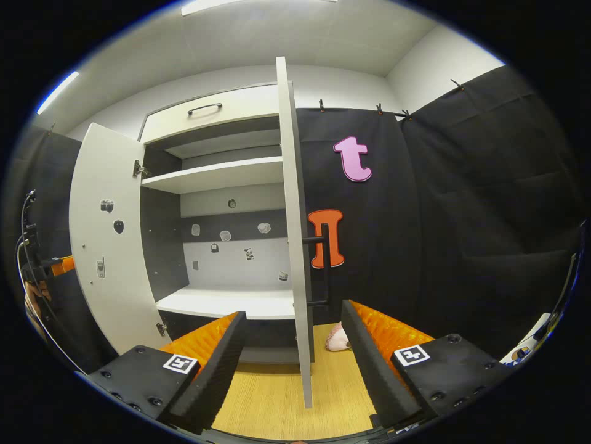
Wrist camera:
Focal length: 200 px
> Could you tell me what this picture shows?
A fisheye view from a robot gripper with orange and black fingers shows an open white cabinet with mostly empty shelves, beside black curtains with colourful letter shapes on them.
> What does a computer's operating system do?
It manages the computer's hardware and lets other programs run on it.
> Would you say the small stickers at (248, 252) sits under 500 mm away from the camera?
no
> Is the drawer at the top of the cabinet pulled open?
No, the top drawer is closed.
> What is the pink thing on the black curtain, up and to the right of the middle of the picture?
It is a pink letter t.
